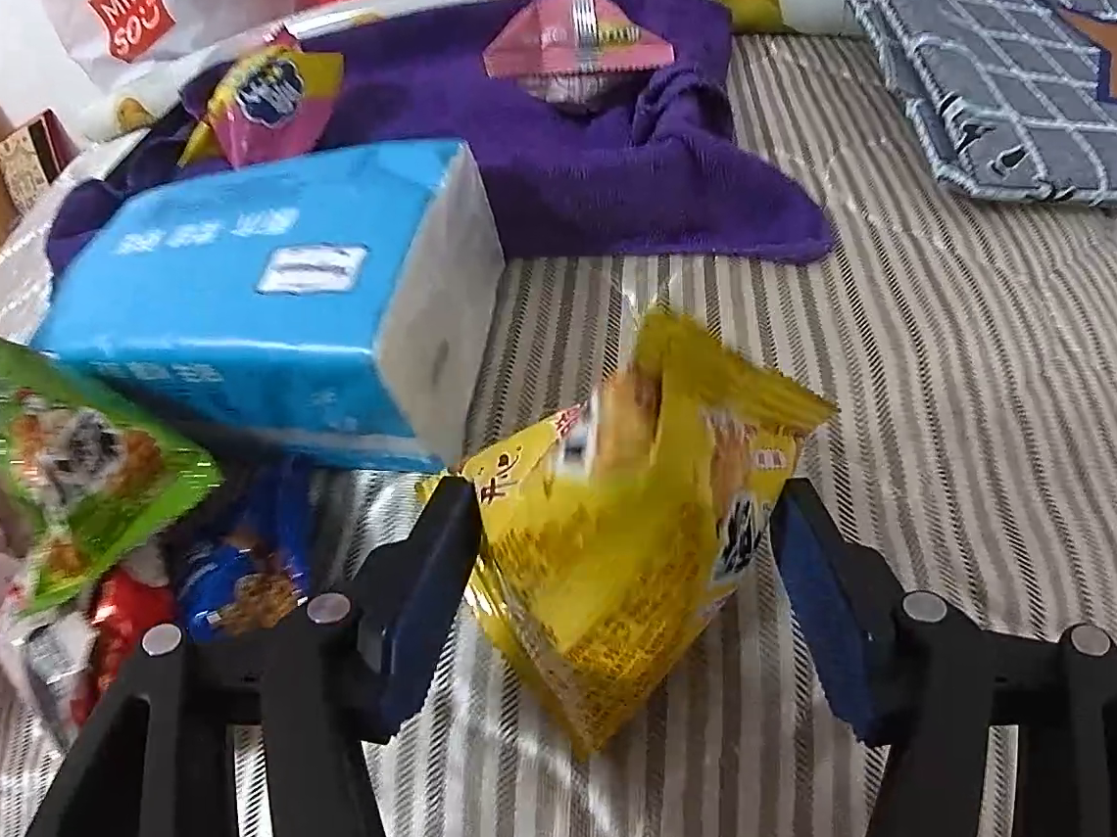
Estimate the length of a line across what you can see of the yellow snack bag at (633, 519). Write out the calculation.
Actual size ~ 4.9 cm
Edges: (523, 430), (726, 596)
Apparent size = sqrt((726 - 523)**2 + (596 - 430)**2) = 262 px
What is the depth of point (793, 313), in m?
0.19
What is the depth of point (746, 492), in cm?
10.4
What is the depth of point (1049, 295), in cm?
18.5
